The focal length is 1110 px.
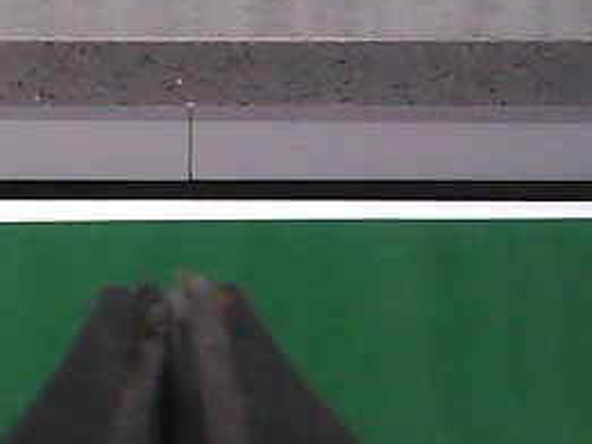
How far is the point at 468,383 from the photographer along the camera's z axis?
360mm

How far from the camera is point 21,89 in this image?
22.97 inches

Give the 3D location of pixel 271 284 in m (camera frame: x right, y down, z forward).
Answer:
(-0.009, 0.023, 0.411)

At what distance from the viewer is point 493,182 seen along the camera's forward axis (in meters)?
0.65

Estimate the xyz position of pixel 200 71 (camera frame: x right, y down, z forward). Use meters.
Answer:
(-0.050, -0.080, 0.588)

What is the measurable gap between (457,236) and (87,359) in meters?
0.36

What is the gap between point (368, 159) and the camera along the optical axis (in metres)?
0.63

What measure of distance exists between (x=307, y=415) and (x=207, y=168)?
0.54m

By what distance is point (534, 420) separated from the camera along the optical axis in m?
0.34

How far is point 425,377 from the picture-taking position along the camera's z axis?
0.36 m

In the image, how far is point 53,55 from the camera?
22.64 inches

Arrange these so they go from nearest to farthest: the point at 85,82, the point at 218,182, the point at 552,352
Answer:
the point at 552,352 < the point at 85,82 < the point at 218,182

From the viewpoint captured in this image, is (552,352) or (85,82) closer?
(552,352)

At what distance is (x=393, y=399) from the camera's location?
350 millimetres

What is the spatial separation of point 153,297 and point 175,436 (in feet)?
0.06

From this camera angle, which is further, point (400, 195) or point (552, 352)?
point (400, 195)

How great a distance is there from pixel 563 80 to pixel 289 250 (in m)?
0.24

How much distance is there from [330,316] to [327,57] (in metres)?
0.23

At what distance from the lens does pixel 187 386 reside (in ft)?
0.34

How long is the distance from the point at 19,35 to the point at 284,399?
0.51m

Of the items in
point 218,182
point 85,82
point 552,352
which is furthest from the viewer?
point 218,182

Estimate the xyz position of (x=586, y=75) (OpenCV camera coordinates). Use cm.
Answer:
(15.2, -7.8, 60.7)
